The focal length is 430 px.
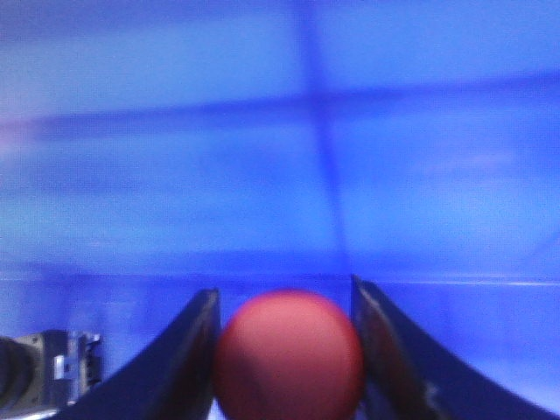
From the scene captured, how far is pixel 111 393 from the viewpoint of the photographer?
0.230ft

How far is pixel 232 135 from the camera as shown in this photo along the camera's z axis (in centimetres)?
7.2

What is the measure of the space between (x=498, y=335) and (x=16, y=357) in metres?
0.162

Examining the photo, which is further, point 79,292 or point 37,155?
point 79,292

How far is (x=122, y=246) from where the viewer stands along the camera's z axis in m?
0.136

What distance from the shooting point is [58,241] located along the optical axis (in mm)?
135

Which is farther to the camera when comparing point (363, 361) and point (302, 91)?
point (363, 361)

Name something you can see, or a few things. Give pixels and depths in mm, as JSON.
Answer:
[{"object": "grey component", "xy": [43, 367], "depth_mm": 148}, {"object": "red button", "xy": [290, 354], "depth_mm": 95}]

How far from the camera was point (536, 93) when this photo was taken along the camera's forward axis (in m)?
0.059

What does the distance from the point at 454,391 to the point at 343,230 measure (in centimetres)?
4.6

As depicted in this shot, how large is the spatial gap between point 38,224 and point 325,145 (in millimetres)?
91

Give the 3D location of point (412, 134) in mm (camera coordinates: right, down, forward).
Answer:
(21, -11, 69)

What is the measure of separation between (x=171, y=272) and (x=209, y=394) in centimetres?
6.8

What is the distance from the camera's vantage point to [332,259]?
0.442ft

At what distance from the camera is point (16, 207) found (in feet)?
0.362

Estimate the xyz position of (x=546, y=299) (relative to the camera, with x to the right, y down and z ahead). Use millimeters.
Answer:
(92, 35, 152)

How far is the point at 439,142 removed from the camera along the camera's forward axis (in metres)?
0.071

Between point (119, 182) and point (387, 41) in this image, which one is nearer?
point (387, 41)
